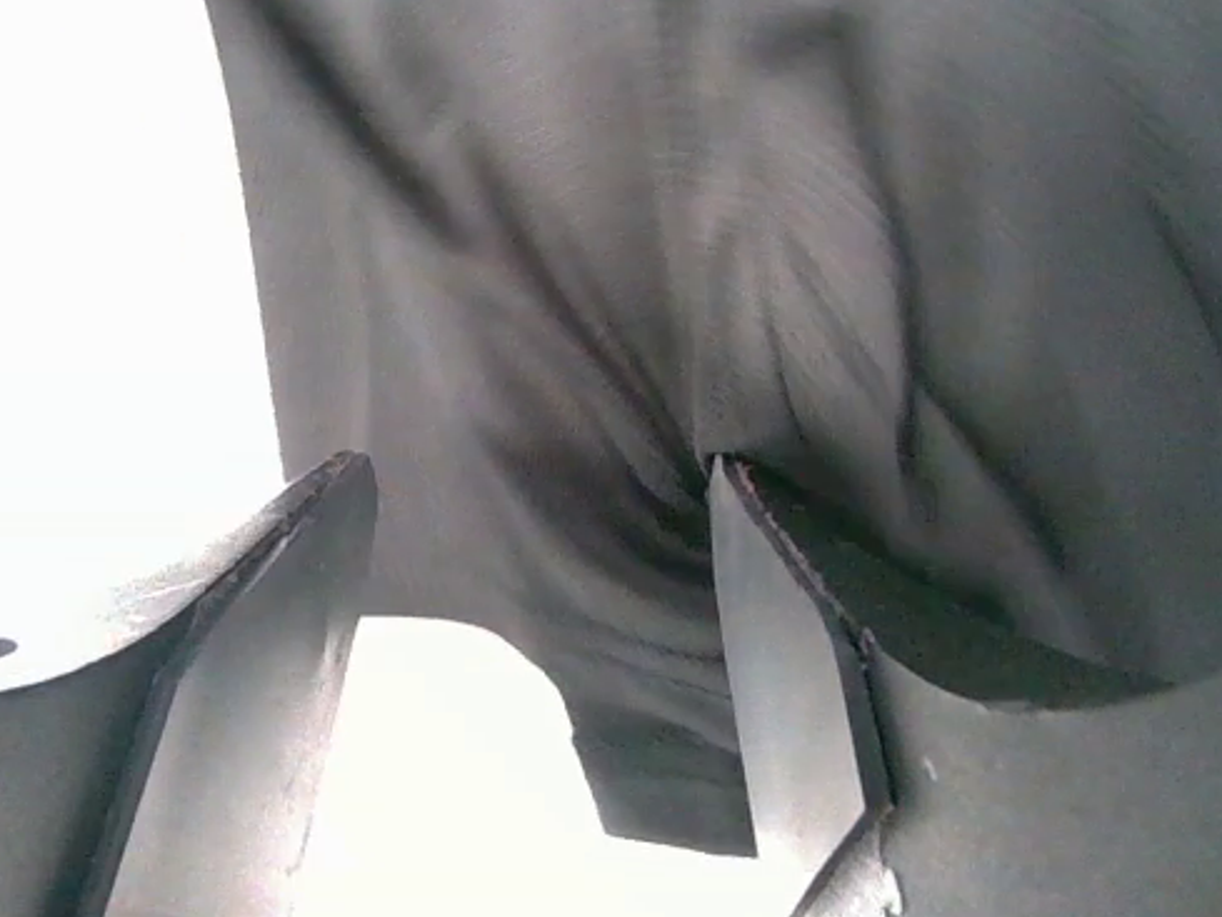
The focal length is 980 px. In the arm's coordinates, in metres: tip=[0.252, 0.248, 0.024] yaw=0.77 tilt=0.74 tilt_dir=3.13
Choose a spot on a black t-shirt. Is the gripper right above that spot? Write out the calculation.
Black t-shirt: pixel (880, 128)
Going straight down, the gripper lands at: (576, 454)
Offset right in the picture ≈ 0.043 m
Offset up in the picture ≈ 0.054 m
Picture right, in the arm's axes = (cos(yaw), sin(yaw)) = (cos(0.77), sin(0.77)) = (0.718, 0.696)
Picture up, in the arm's axes = (-sin(yaw), cos(yaw)) = (-0.696, 0.718)
Move = offset right × picture right + offset up × picture up = 0.043 × (0.718, 0.696) + 0.054 × (-0.696, 0.718) = (-0.007, 0.069) m
Target = tip + move = (0.252, 0.248) + (-0.007, 0.069) = (0.245, 0.317) m
Length of the move = √((-0.007)² + 0.069²) = 0.069 m
Lined up (within 0.02 m)? 0.069 ≥ 0.02, so no
